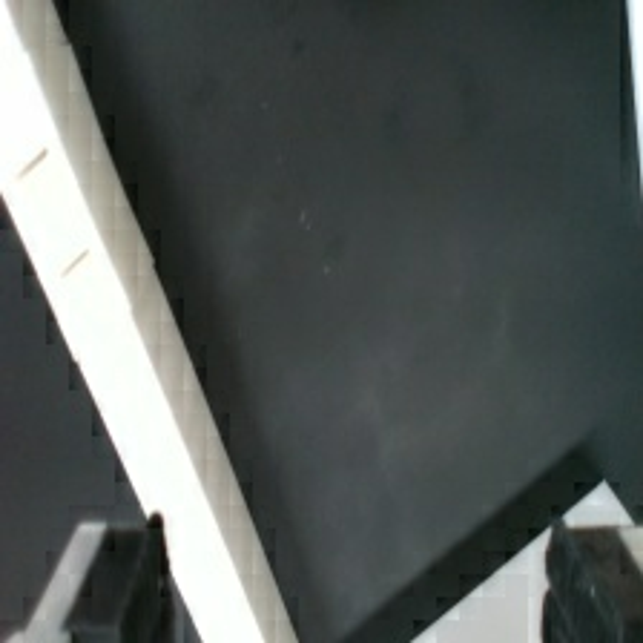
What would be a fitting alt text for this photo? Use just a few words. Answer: Dark panel between white edges, seen from a gripper
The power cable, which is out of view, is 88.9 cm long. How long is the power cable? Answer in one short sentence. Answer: The power cable is 88.9 cm long.
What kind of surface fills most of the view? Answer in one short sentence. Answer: It is a flat, dark grey surface with a few small pale marks.
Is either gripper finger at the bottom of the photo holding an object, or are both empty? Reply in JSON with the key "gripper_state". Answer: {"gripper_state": "empty"}
How long would a straight line from pixel 254,176 to the point at 130,345 be (meters)? Answer: 0.056 metres
depth from camera for pixel 357,294
[meters] Answer: 0.189 metres
Give me the direct distance from pixel 274,314 to pixel 357,294. [meters] Answer: 0.035 metres
